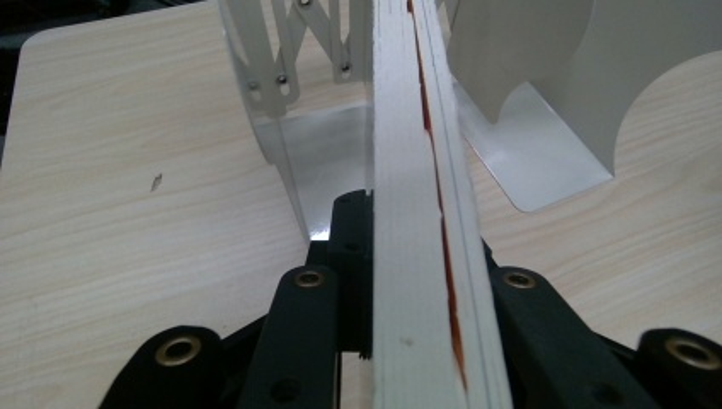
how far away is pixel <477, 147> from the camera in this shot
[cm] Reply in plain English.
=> The z-distance from the camera to pixel <477, 147> is 29.4 centimeters.
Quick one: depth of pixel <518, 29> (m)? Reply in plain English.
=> The z-distance from the camera to pixel <518, 29> is 0.221 meters.
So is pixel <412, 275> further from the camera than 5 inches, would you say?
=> nope
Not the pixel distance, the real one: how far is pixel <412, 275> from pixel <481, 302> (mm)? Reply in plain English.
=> The distance separating pixel <412, 275> and pixel <481, 302> is roughly 12 millimeters.
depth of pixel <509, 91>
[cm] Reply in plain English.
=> From where the picture was taken, pixel <509, 91> is about 24.8 centimeters away.
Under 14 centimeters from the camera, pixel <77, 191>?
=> nope
